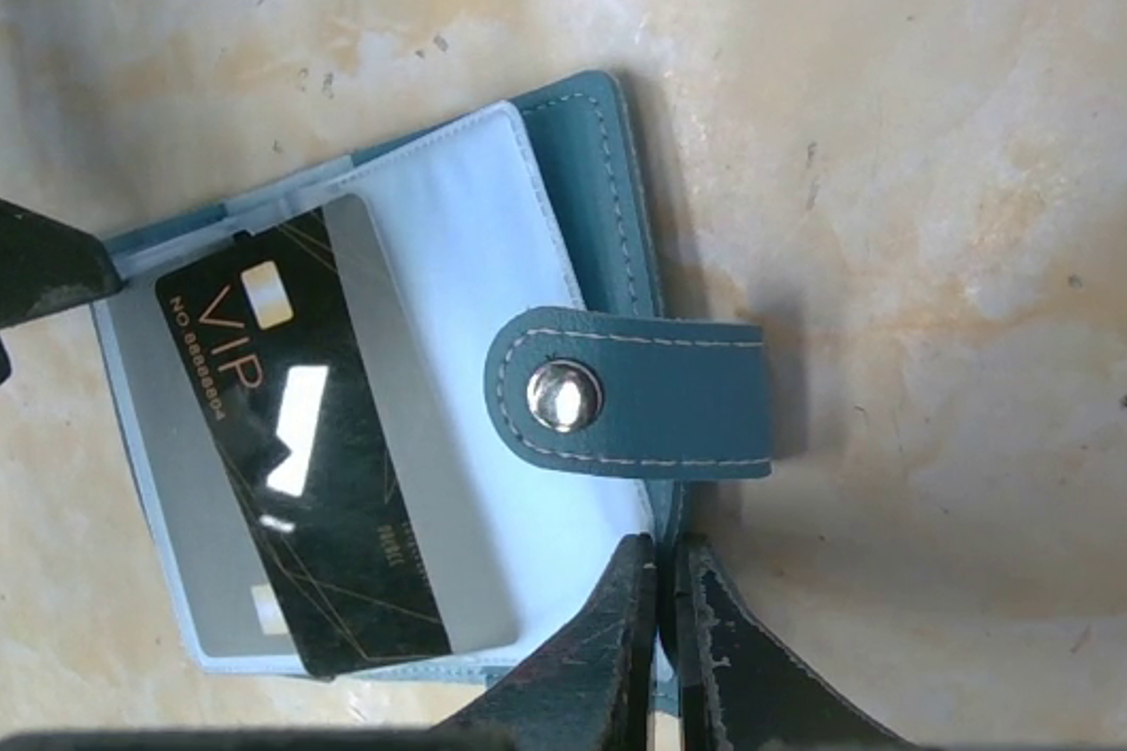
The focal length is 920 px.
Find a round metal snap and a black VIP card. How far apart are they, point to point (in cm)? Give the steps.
Round metal snap: at (562, 386), depth ≈ 11.7 cm
Black VIP card: at (256, 303), depth ≈ 16.8 cm
Offset across the image ≈ 6.6 cm
Depth offset = 16.8 - 11.7 = 5.1 cm
Straight-line distance = √(offset across the image² + depth offset²) = √(6.6² + 5.1²) = 8.3 cm
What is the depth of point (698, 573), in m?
0.12
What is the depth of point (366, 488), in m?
0.17
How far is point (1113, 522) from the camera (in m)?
0.12
